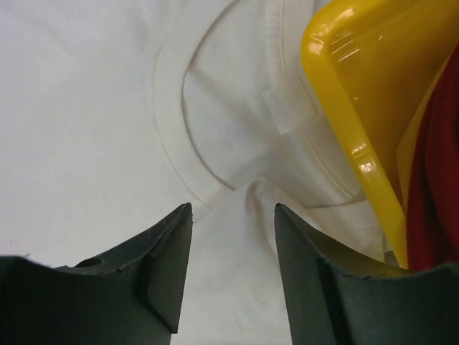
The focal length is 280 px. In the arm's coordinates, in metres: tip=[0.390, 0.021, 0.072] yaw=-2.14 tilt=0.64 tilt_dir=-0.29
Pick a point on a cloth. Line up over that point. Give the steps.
Cloth: at (432, 215)
Where the gripper would land: (250, 180)
Offset right in the picture ~ 0.093 m
Offset up in the picture ~ 0.006 m (measured in the arm's xy plane; from this camera angle, the point appears below the landing spot)
Picture right, in the arm's axes = (cos(yaw), sin(yaw)) = (cos(-2.14), sin(-2.14)) = (-0.539, -0.842)
Picture up, in the arm's axes = (-sin(yaw), cos(yaw)) = (0.842, -0.539)
Move = offset right * picture right + offset up * picture up = 0.093 * (-0.539, -0.842) + 0.006 * (0.842, -0.539) = (-0.045, -0.082) m
Goal = tip + move = (0.390, 0.021) + (-0.045, -0.082) = (0.345, -0.061) m
Length of the move = sqrt((-0.045)**2 + (-0.082)**2) = 0.094 m
Lined up already (within 0.02 m)? 0.094 >= 0.02, so no
